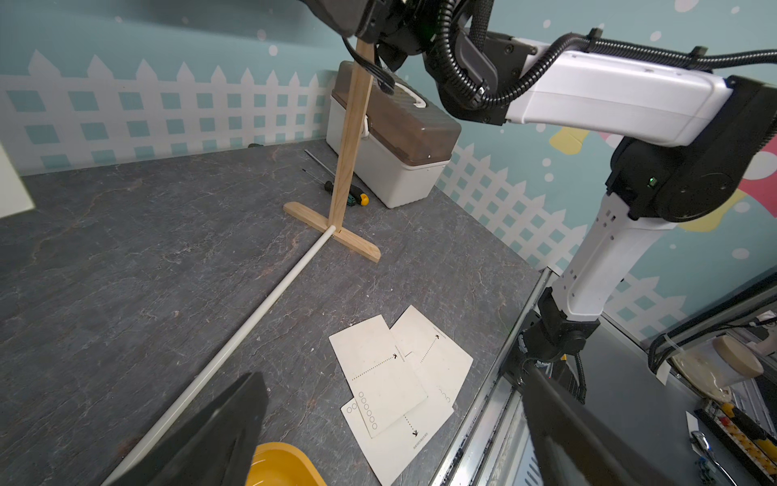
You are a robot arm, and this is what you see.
Prompt: left or right of the jaws: the white rod
Response: left

Prompt: Q: Based on the wrist camera image, which vertical direction must the end effector shift to point directly at the white rod?
Response: down

